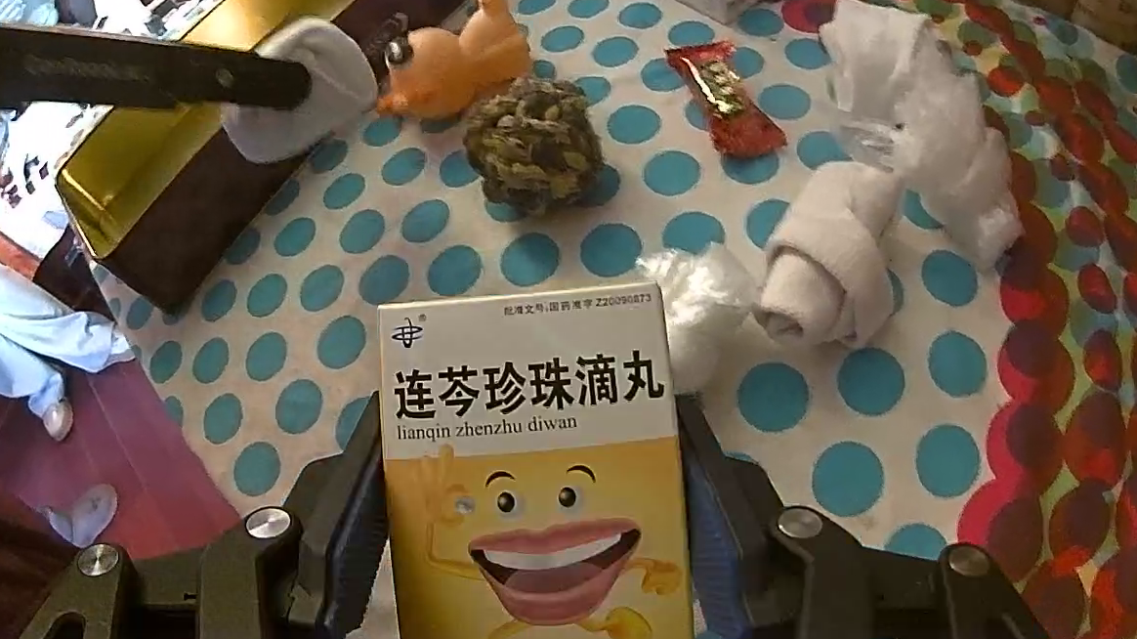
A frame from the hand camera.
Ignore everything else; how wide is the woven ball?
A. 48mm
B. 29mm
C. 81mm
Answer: A
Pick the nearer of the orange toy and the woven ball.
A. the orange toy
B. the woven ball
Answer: B
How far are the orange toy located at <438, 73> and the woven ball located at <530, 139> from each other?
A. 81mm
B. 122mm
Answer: A
